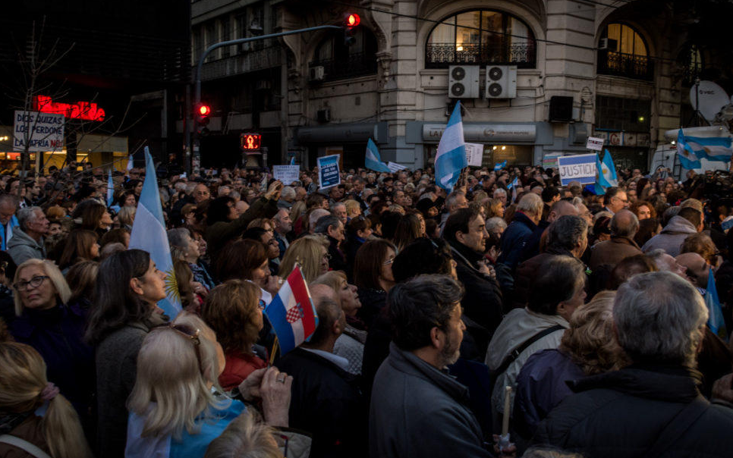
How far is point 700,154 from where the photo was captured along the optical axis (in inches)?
600

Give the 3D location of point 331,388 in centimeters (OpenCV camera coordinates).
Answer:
(-16, 74, 293)

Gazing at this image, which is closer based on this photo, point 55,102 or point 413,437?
point 413,437

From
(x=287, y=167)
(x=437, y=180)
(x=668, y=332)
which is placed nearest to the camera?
(x=668, y=332)

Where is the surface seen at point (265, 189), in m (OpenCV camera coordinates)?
(-2.20, -0.85, 13.72)

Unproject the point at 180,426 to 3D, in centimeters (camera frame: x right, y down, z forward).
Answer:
(-73, 78, 246)

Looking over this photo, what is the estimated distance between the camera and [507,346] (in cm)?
348

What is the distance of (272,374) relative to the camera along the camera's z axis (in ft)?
8.84

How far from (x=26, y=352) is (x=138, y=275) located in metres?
1.03

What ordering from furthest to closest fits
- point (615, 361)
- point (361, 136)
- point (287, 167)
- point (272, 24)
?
point (272, 24), point (361, 136), point (287, 167), point (615, 361)

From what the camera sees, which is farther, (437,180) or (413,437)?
(437,180)

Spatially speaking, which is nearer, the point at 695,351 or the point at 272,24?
the point at 695,351

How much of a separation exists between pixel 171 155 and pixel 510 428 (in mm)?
30085

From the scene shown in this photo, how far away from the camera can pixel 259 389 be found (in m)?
2.72

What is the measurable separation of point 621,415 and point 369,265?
2523 mm

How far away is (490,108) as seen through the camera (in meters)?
24.7

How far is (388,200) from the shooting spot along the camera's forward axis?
1021 cm

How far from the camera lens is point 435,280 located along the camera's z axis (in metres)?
2.82

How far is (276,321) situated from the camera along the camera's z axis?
2.98 meters

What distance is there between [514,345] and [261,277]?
85.1 inches

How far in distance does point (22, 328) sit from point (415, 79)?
22470mm

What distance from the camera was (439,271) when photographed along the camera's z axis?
13.0 feet

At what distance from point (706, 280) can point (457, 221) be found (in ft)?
6.34
